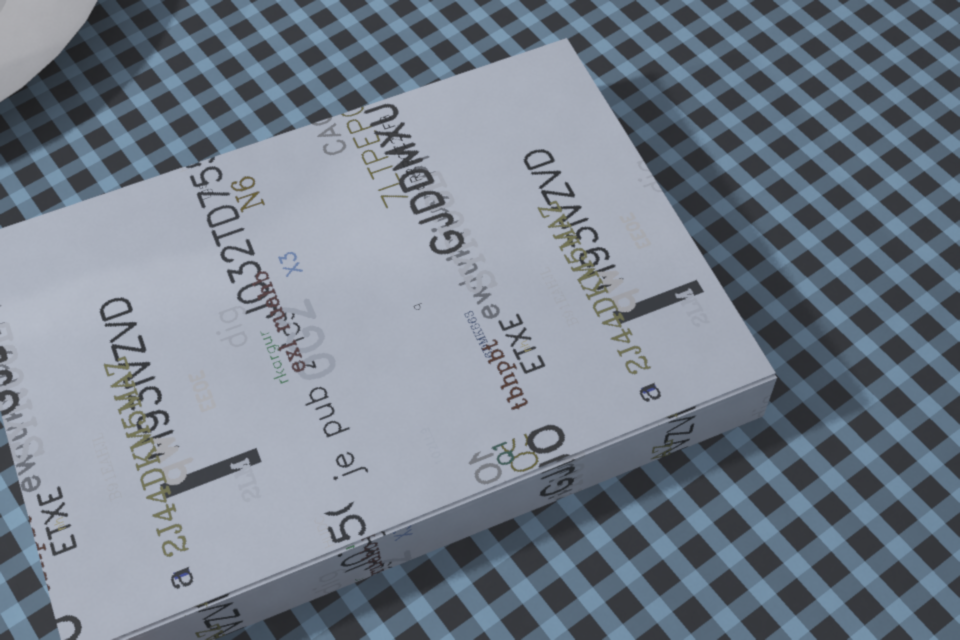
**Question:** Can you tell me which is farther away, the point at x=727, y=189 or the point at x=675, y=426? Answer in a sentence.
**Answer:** It would be the point at x=727, y=189.

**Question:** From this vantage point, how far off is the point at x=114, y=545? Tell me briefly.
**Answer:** Estimated at 12.9 inches.

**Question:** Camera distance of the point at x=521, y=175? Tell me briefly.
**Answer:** Roughly 15.1 inches from the viewpoint.

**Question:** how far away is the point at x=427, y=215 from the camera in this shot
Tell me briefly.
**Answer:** Close to 14.9 inches.

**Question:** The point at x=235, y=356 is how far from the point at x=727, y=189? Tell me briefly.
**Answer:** Estimated: 6.3 inches.

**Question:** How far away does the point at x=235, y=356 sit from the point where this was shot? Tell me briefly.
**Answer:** Close to 14.0 inches.

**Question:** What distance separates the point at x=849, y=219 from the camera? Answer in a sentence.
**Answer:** Its depth is about 15.8 inches.

